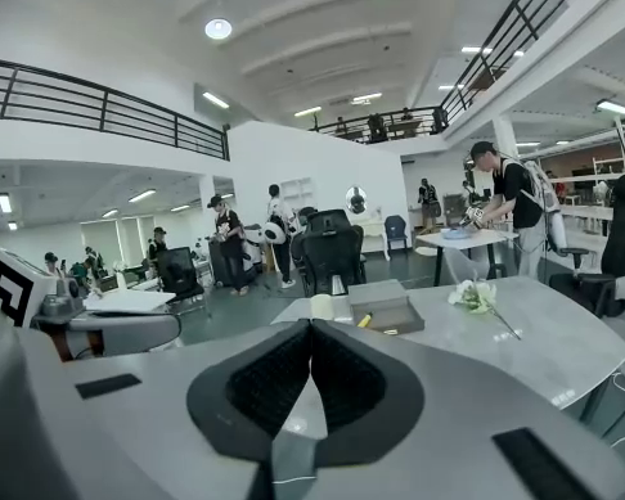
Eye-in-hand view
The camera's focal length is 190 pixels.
[request] Say the depth of point <337, 76>.
a) 1.7 m
b) 5.5 m
c) 9.8 m
d) 3.0 m
[reply] b)
[request] What distance separates point <410, 243> from the camera?
a) 2.0 m
b) 3.8 m
[reply] b)
[request] What depth would a depth sensor at the camera report for point <405, 203>?
a) 3.8 m
b) 7.7 m
c) 5.4 m
d) 11.1 m
[reply] a)
[request] Is point <395, 194> set back farther from the camera than point <304, 276>?
a) Yes
b) No
[reply] a)
[request] From the camera, how far is point <244, 136>?
a) 4.1 m
b) 8.6 m
[reply] a)
[request] Next, the distance between point <304, 276> and point <405, 203>.
a) 4.9 m
b) 3.1 m
[reply] b)
[request] What's the range from the camera to point <289, 54>?
a) 6.6 m
b) 4.2 m
c) 2.6 m
d) 10.3 m
[reply] b)
[request] How far apart are point <410, 243> and point <337, 76> in real space, point to point?
a) 6.6 m
b) 14.1 m
[reply] a)
